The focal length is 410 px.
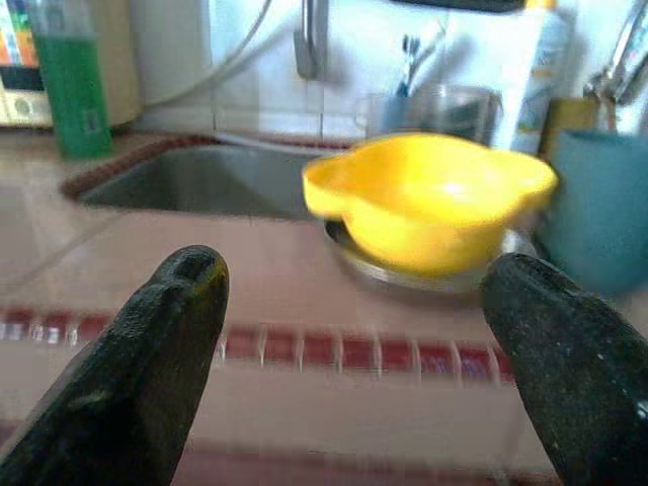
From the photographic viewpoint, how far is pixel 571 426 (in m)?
0.070

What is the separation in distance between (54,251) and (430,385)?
261mm

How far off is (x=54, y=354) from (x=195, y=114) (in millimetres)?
577

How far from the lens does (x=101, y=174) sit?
461mm

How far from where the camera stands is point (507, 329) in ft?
0.299

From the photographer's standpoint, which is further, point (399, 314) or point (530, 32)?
point (530, 32)

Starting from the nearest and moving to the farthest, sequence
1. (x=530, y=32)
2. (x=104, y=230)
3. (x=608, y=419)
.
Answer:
(x=608, y=419)
(x=104, y=230)
(x=530, y=32)

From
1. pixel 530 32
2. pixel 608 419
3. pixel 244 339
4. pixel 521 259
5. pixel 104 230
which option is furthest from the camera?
pixel 530 32

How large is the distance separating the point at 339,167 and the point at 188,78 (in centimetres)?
53.4

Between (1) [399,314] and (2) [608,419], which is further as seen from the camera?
(1) [399,314]

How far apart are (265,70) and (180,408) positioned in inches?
26.96

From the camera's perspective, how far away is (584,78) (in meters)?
0.662

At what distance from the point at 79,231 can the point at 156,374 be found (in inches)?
11.79

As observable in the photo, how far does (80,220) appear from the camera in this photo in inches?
13.09

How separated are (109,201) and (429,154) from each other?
36.1 cm

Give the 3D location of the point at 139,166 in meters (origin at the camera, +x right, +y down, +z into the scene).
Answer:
(-0.244, -0.095, 0.534)

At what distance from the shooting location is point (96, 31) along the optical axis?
21.39 inches

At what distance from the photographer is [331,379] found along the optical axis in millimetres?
208

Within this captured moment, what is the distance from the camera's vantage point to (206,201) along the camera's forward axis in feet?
2.180

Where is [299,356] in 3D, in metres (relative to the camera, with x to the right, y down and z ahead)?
(-0.014, 0.060, 0.208)

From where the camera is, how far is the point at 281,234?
32.4 centimetres

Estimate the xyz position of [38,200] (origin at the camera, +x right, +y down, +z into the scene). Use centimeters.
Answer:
(-25.6, -3.4, 36.4)
